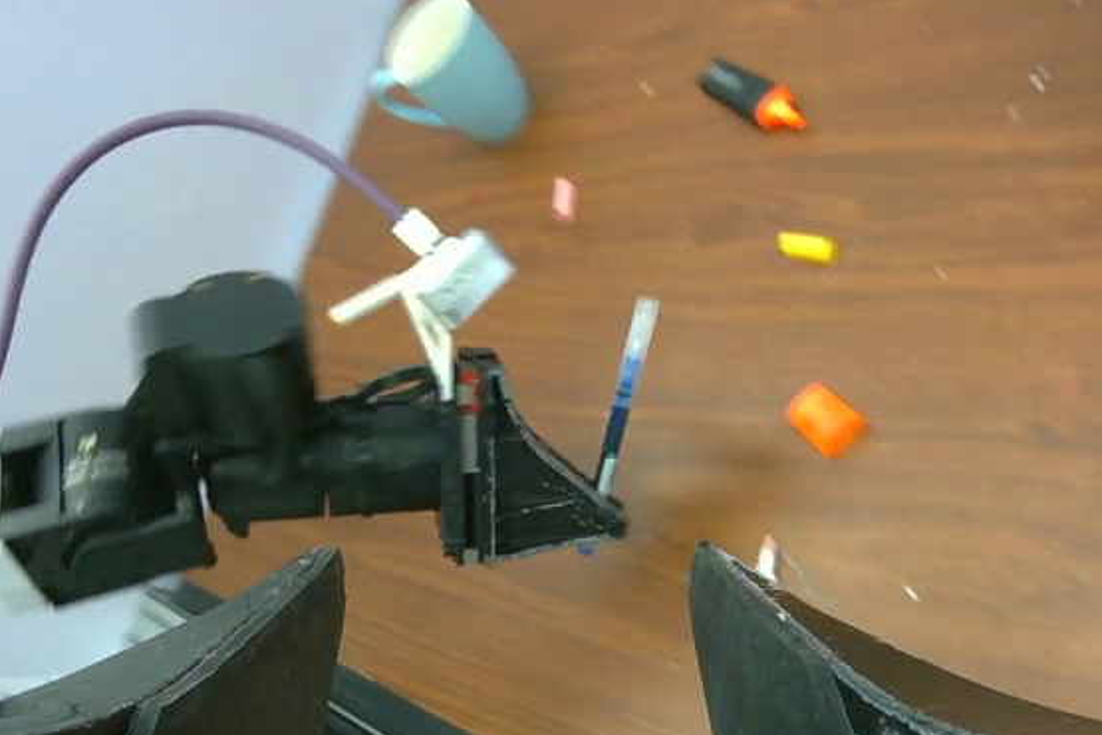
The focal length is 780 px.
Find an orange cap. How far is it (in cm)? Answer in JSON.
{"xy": [819, 414], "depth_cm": 42.1}
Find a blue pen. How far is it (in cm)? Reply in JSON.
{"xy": [608, 447], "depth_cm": 42.2}
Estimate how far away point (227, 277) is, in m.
0.32
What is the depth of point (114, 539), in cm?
32.7
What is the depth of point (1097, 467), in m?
0.35
